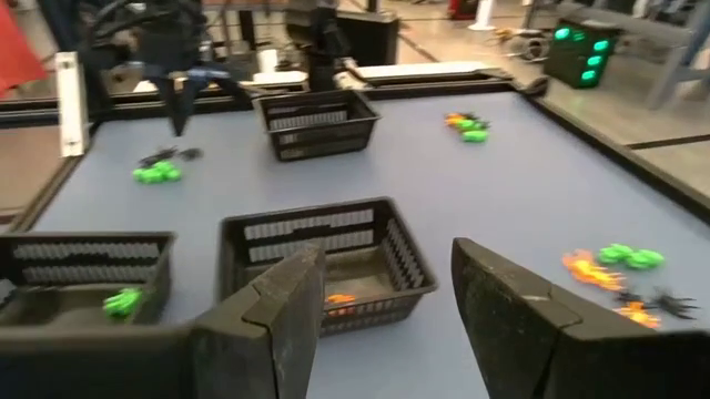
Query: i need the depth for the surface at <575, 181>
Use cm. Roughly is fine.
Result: 46
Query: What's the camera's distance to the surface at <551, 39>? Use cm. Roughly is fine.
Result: 332
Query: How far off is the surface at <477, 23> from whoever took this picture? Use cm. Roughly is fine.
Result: 468
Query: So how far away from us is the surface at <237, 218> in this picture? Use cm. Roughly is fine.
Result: 31
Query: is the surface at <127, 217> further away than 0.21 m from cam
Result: Yes.
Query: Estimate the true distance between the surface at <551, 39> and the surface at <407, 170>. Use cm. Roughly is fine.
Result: 365
